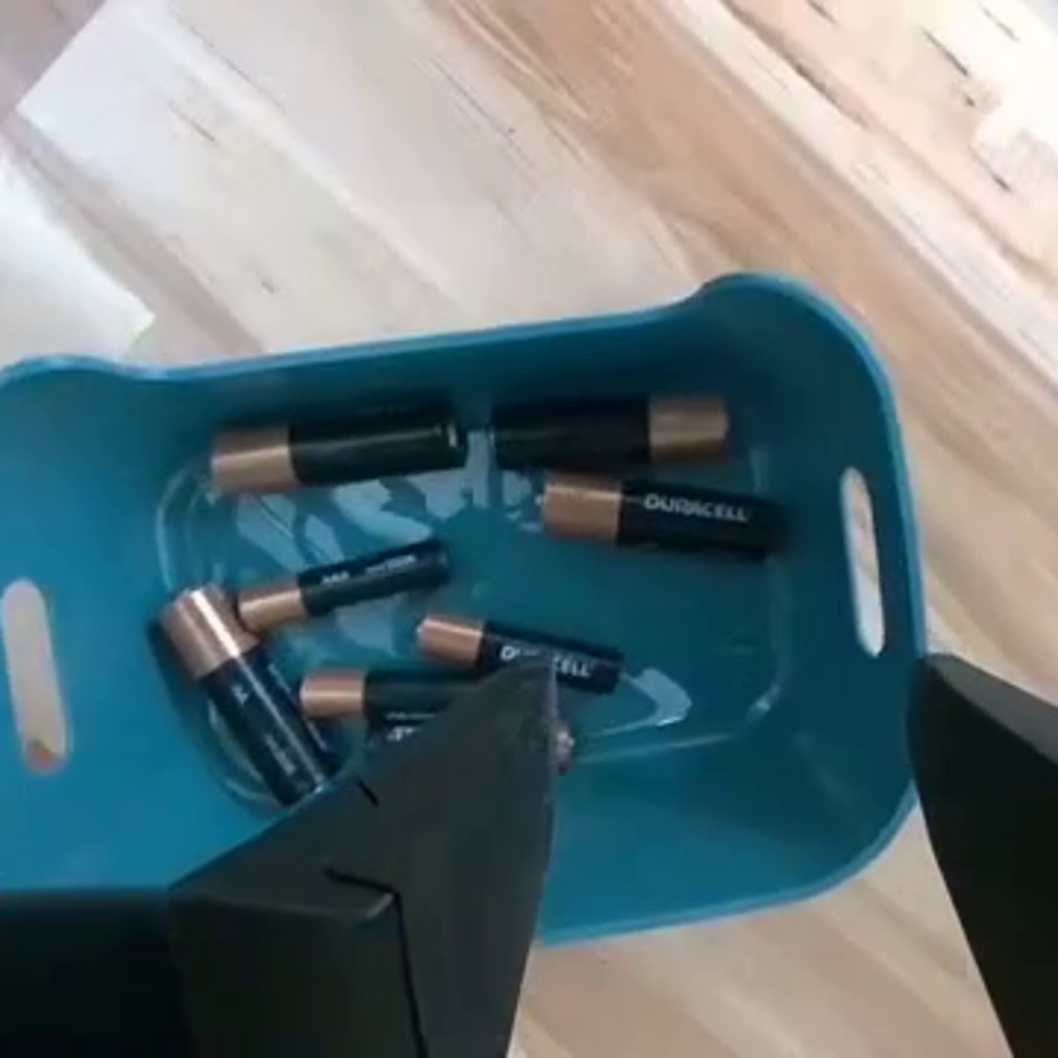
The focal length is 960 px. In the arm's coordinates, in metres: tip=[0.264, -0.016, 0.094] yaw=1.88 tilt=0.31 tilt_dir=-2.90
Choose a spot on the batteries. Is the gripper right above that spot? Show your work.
Batteries: at (380, 574)
Going straight down, the gripper lands at: (693, 592)
Offset right in the picture ≈ -0.068 m
Offset up in the picture ≈ 0.005 m
Picture right, in the arm's axes = (cos(yaw), sin(yaw)) = (cos(1.88), sin(1.88)) = (-0.304, 0.953)
Picture up, in the arm's axes = (-sin(yaw), cos(yaw)) = (-0.953, -0.304)
Move = offset right × picture right + offset up × picture up = -0.068 × (-0.304, 0.953) + 0.005 × (-0.953, -0.304) = (0.016, -0.066) m
Target = tip + move = (0.264, -0.016) + (0.016, -0.066) = (0.280, -0.082) m
Distance to move = √(0.016² + (-0.066)²) = 0.068 m
Lined up (within 0.02 m)? 0.068 ≥ 0.02, so no
